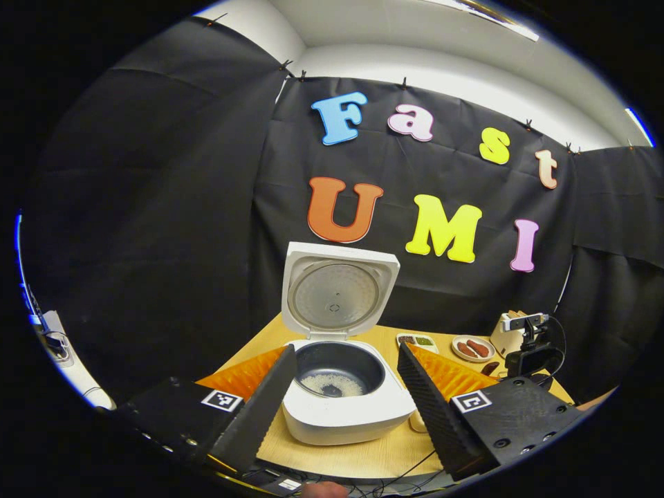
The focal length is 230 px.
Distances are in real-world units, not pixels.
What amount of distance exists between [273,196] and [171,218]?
500mm

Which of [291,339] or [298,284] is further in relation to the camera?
[291,339]

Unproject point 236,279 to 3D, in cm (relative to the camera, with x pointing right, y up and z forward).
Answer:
(-46.0, -15.9, 97.6)

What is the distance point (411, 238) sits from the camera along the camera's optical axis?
95.5 centimetres

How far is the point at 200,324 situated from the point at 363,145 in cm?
120.2

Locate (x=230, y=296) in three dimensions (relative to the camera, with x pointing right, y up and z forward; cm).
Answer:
(-48.8, -25.1, 95.4)

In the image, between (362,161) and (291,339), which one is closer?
(291,339)

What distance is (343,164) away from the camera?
977 millimetres

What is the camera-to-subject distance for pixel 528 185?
785 mm

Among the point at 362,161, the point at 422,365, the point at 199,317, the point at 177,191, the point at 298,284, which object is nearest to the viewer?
the point at 422,365

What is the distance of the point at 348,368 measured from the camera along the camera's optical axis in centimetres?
50.4

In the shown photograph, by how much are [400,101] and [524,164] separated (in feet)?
2.62

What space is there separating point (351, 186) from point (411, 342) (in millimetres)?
812

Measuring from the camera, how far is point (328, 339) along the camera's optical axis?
1.748 ft

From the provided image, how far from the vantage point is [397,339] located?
0.77 meters

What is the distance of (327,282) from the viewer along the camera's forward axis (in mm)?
468

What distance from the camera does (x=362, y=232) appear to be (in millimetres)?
989
